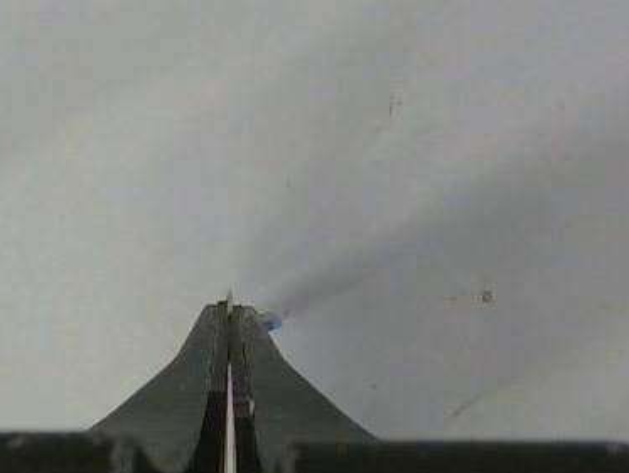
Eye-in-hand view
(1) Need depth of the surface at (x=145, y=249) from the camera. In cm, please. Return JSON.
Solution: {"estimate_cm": 23.0}
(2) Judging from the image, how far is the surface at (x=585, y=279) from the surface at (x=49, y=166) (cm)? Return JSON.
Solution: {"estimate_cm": 19.1}
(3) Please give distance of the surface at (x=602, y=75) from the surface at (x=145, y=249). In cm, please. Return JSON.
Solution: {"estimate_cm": 17.0}
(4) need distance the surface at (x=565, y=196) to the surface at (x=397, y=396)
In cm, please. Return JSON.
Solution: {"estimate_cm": 8.8}
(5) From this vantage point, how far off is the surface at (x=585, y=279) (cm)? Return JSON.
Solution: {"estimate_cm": 23.0}
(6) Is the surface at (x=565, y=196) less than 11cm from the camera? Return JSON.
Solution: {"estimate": false}
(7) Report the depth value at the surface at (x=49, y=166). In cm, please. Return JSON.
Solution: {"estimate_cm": 23.4}
